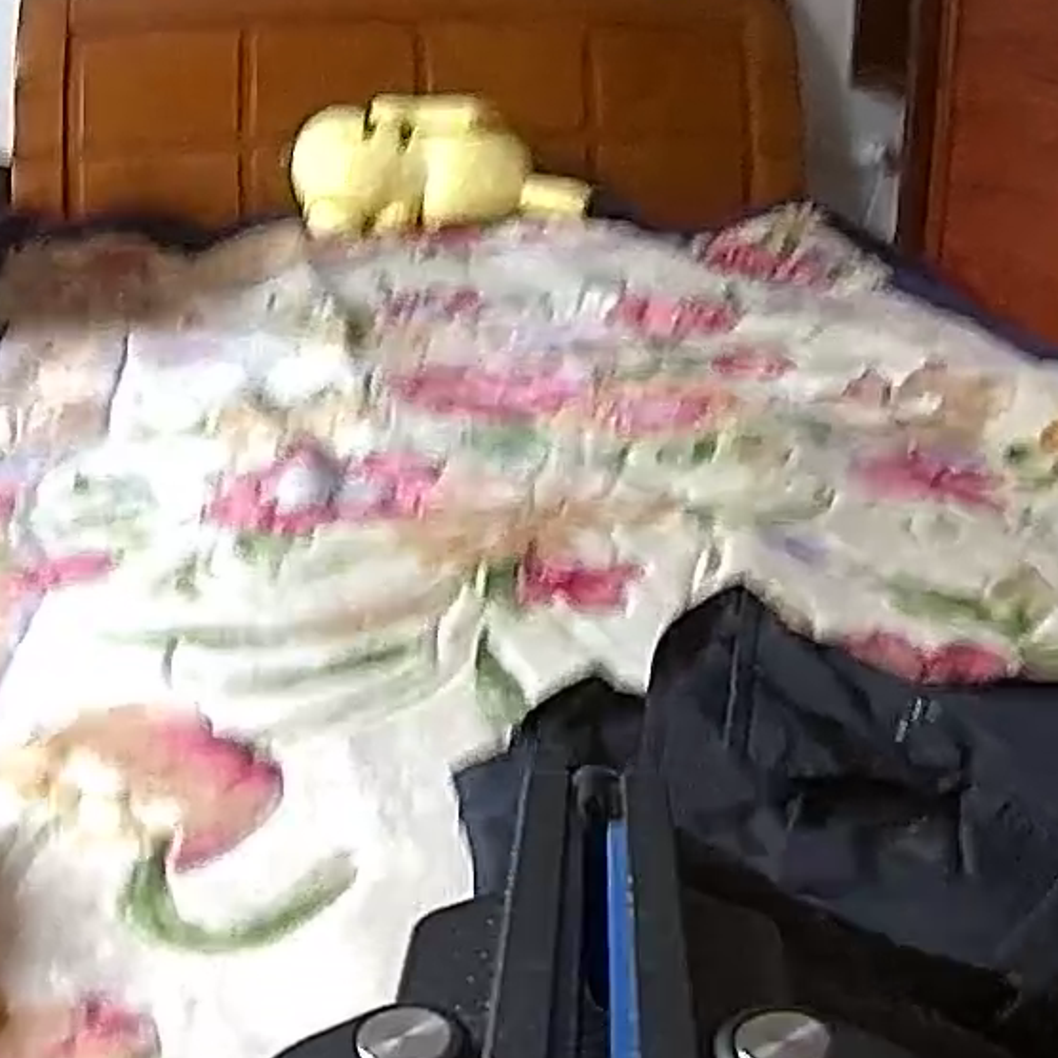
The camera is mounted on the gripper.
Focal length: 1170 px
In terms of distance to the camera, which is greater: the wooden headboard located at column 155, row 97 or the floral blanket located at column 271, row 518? the wooden headboard
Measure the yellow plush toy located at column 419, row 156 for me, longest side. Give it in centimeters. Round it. 38 centimeters
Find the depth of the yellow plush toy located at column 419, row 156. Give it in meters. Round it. 1.76 meters
